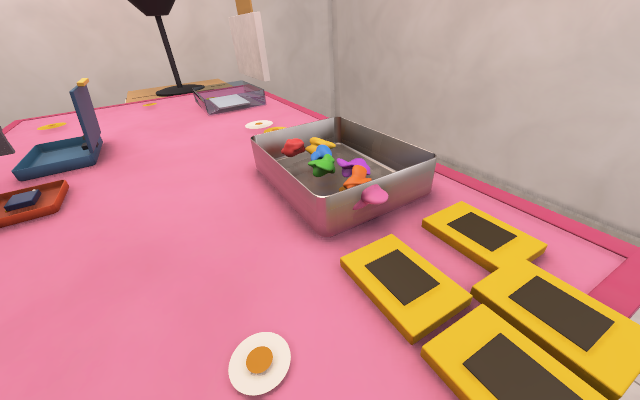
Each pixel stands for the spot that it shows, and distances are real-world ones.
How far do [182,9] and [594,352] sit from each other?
2852mm

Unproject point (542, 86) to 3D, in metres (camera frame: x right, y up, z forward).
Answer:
(1.161, 0.592, 1.452)

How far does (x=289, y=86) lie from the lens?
9.424 ft

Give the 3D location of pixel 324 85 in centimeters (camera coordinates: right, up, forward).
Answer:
(5.0, 126.0, 306.2)

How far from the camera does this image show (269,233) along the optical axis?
443 millimetres

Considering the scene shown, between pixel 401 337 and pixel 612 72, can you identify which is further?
pixel 612 72

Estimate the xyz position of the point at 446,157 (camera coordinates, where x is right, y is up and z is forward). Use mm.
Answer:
(960, 323, 2113)

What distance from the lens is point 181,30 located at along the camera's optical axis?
7.331ft

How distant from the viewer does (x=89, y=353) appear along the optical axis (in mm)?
292

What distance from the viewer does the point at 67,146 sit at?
85.0 centimetres

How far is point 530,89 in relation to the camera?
150.2 centimetres

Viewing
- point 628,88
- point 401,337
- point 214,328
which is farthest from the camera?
point 628,88

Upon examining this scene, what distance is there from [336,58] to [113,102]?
2.079 metres

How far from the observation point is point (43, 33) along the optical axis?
6.157ft

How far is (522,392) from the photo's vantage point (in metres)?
0.223

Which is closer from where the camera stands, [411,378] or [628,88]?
[411,378]

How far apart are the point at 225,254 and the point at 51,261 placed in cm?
26.6

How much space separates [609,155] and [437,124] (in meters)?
0.983

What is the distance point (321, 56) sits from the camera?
2.901 m

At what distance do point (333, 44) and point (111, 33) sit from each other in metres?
1.918

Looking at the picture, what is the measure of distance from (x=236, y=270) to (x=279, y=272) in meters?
0.060

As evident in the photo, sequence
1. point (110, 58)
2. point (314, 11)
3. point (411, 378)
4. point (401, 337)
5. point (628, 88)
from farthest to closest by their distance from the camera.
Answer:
point (314, 11)
point (110, 58)
point (628, 88)
point (401, 337)
point (411, 378)
